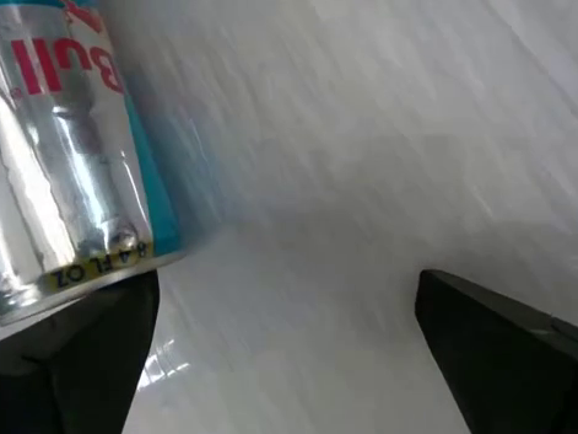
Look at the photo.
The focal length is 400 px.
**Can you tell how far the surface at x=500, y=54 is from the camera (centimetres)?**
10.1

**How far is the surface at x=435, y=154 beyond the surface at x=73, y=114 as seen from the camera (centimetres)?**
2.3

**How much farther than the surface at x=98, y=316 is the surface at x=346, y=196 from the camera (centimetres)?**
4.5

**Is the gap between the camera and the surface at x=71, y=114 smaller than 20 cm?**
Yep

